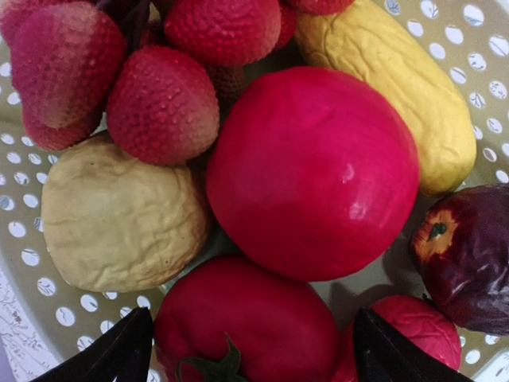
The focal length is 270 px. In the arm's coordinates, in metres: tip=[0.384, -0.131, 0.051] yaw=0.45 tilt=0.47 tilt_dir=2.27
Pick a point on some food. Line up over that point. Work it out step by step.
Food: at (278, 322)
Spot straight below the gripper: (252, 324)
Error right in the picture ≈ 0.010 m
Error up in the picture ≈ 0.007 m
Picture right, in the arm's axes = (cos(yaw), sin(yaw)) = (cos(0.45), sin(0.45)) = (0.900, 0.435)
Picture up, in the arm's axes = (-sin(yaw), cos(yaw)) = (-0.435, 0.900)
Move = error right × picture right + error up × picture up = 0.010 × (0.900, 0.435) + 0.007 × (-0.435, 0.900) = (0.006, 0.011) m
Goal = tip + move = (0.384, -0.131) + (0.006, 0.011) = (0.390, -0.120) m
Distance to move = √(0.006² + 0.011²) = 0.013 m
Already lined up (within 0.02 m)? 0.013 < 0.02, so yes
